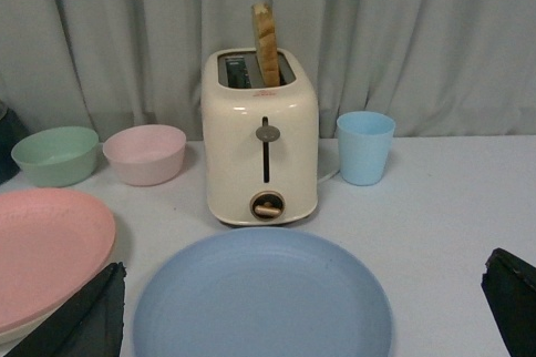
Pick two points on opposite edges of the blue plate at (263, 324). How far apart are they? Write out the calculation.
Real size ≈ 22.0 cm
Edges: (133, 327), (392, 327)
Size in the image = 392 - 133 = 259 px
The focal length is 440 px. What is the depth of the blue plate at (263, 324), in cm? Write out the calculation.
Distance from the camera = focal length * real size / size in the image = 440 * 22.0 / 259 = 37.4 cm
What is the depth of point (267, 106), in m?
0.452
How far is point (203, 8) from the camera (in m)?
0.583
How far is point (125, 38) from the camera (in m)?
0.602
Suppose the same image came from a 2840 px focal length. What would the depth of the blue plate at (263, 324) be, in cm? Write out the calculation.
Distance from the camera = focal length * real size / size in the image = 2840 * 22.0 / 259 = 241.2 cm
